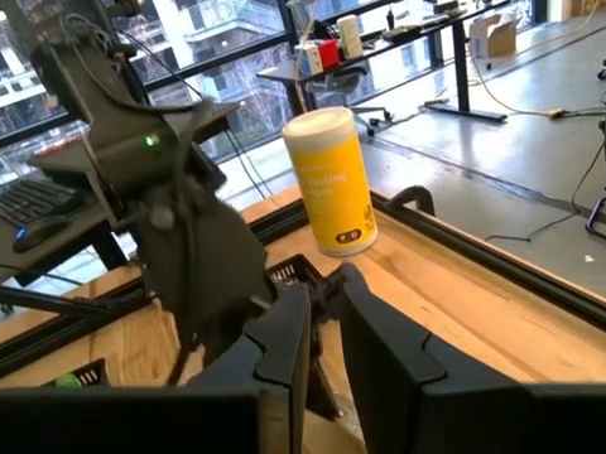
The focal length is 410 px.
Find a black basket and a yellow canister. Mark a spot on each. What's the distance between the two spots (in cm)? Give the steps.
Black basket: pixel (90, 373), depth ≈ 52.3 cm
Yellow canister: pixel (321, 136), depth ≈ 55.9 cm
Offset across the image ≈ 43.3 cm
Depth offset = 55.9 − 52.3 = 3.6 cm
Total distance = √(offset across the image² + depth offset²) = √(43.3² + 3.6²) = 43.4 cm
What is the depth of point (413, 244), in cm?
63.9
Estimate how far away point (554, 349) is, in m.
0.418
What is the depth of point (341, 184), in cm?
59.5
